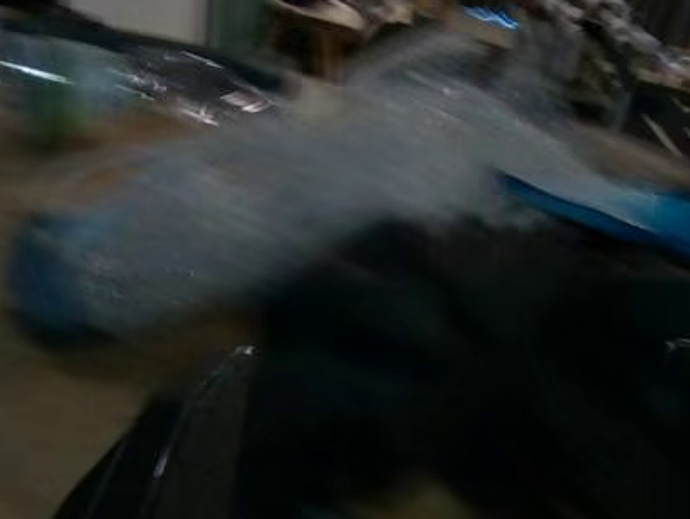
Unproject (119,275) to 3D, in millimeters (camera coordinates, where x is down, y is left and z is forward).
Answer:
(5, 72, 227)

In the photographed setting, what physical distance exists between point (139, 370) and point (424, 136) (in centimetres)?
13.4

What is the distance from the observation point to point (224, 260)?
0.737 ft

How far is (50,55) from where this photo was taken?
356mm

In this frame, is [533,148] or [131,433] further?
[533,148]

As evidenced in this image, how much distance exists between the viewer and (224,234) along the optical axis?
22.9 cm

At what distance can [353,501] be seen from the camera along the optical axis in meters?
0.19

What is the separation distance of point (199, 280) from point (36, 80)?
7.47 inches

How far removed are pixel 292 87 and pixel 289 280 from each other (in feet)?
0.97

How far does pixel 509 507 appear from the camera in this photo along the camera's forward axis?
191mm

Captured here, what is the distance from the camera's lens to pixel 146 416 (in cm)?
8.6

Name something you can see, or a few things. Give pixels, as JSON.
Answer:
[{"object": "clear bag", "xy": [258, 209]}]

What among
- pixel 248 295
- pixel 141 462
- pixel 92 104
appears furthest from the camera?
pixel 92 104

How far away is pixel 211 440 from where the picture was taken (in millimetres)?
90

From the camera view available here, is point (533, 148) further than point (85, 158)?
No

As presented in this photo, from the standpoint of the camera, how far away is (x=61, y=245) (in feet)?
0.78

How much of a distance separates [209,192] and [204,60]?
9.01 inches

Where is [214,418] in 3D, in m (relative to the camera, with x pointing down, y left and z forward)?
(0.021, 0.017, 0.092)
